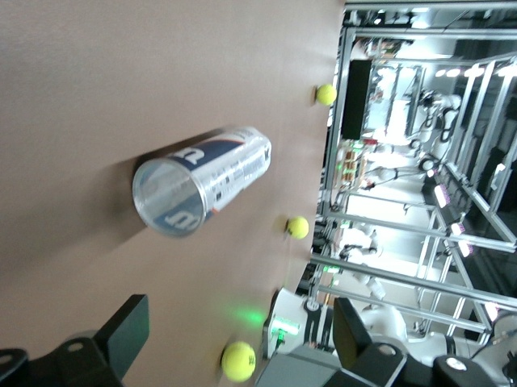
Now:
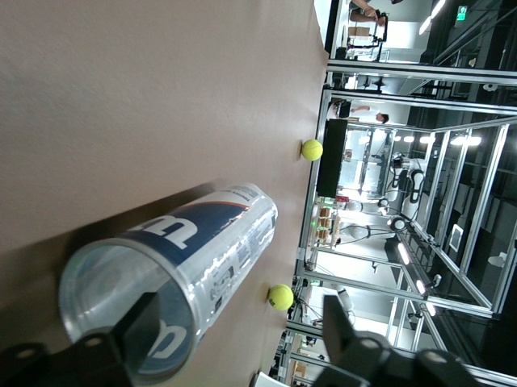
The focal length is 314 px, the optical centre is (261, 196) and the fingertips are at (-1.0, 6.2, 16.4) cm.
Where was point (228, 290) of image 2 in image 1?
[225, 190]
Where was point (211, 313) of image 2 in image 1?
[214, 199]
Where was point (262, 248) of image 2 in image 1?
[255, 172]
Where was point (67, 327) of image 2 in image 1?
[137, 207]
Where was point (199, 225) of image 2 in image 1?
[206, 152]
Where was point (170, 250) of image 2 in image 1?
[188, 164]
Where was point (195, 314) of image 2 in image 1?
[203, 199]
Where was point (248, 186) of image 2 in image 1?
[247, 129]
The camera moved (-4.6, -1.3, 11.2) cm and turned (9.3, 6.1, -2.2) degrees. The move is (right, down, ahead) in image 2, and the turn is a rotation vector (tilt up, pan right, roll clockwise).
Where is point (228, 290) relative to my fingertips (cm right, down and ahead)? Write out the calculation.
In image 1: (225, 190)
Lens distortion: small
With the camera's turn undone = (225, 190) rotated by (-9.3, -6.1, 2.2) degrees = (189, 240)
Parallax in y = 240 - 290 = -50 px
Pixels from centre = 240 - 196 = 44 px
Depth = (focal length * move down - pixels from centre * move ahead) / parallax = (314 * (-1.3) - 44 * 11.2) / (-50) = (-408.2 - 492.8) / (-50) = -901 / (-50) = 18.0 cm
Right of the camera = (x - centre x) * depth / focal length = (228 - 261) * 18.0 / 314 = -1.9 cm
Down from the camera = (y - centre y) * depth / focal length = (290 - 196) * 18.0 / 314 = 5.4 cm
From the fingertips = (right, down, depth) - fingertips = (-1.9, 5.4, 18.0) - (-1.0, 6.2, 16.4) = (-0.9, -0.8, 1.6) cm
Would the fingertips close on that exact spot? no
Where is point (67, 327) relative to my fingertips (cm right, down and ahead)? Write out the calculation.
In image 1: (137, 207)
Lens distortion: small
With the camera's turn undone = (137, 207) rotated by (-9.3, -6.1, 2.2) degrees = (92, 255)
Parallax in y = 255 - 327 = -72 px
Pixels from centre = 255 - 196 = 59 px
Depth = (focal length * move down - pixels from centre * move ahead) / parallax = (314 * (-1.3) - 59 * 11.2) / (-72) = (-408.2 - 660.8) / (-72) = -1069 / (-72) = 14.8 cm
Right of the camera = (x - centre x) * depth / focal length = (67 - 261) * 14.8 / 314 = -9.1 cm
Down from the camera = (y - centre y) * depth / focal length = (327 - 196) * 14.8 / 314 = 6.2 cm
From the fingertips = (right, down, depth) - fingertips = (-9.1, 6.2, 14.8) - (-1.0, 6.2, 16.4) = (-8.1, 0.0, -1.6) cm
Would the fingertips close on that exact spot? no
